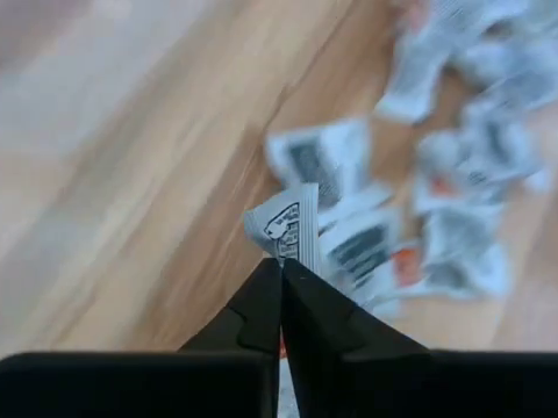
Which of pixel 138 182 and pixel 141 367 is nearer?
pixel 141 367

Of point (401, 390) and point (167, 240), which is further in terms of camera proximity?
point (167, 240)

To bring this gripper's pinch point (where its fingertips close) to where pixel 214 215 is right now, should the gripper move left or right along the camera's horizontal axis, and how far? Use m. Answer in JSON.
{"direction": "left", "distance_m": 0.030}

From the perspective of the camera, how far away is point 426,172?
0.671ft

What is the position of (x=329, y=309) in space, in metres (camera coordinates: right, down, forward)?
(0.010, 0.020, 0.074)

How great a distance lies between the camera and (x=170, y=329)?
155 mm

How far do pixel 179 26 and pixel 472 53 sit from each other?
163 millimetres

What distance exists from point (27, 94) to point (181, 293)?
0.107 m

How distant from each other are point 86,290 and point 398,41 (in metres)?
0.202

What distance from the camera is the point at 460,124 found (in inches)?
8.71

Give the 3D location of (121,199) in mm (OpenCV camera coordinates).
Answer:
(-68, -4, 157)

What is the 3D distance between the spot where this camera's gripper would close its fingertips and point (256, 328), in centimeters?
4.5

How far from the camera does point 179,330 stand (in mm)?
156

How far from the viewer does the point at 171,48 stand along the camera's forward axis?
0.572 feet

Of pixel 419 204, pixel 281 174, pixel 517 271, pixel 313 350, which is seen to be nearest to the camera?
pixel 313 350

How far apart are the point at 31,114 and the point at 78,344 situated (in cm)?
9.7

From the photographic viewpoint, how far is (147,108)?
0.166 m

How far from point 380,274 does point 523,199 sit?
0.360 feet

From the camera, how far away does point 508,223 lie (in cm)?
22.4

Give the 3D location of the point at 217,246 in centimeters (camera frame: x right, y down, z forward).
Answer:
(-2.8, 1.7, 16.7)

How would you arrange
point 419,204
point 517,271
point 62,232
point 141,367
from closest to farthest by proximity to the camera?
point 141,367 < point 62,232 < point 419,204 < point 517,271

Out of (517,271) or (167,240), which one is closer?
(167,240)

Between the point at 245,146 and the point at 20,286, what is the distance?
112 mm

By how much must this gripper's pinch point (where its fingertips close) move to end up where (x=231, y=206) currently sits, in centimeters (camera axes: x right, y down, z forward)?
(-2.2, -2.1, 6.2)

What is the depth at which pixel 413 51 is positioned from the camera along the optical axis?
213 millimetres

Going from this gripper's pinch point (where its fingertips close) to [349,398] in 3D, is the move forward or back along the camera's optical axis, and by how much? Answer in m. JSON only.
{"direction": "back", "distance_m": 0.054}

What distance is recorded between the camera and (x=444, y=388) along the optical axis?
0.037 meters
